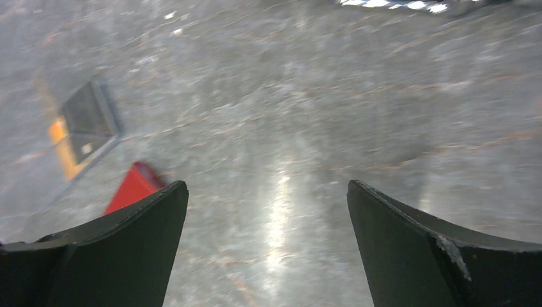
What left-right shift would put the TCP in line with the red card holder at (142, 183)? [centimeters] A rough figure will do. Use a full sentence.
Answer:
The lateral shift required before the jaws line up with the red card holder at (142, 183) is 13 cm left.
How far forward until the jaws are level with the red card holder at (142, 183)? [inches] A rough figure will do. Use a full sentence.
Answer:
The approach-axis offset between the TCP and the red card holder at (142, 183) is 3 in.
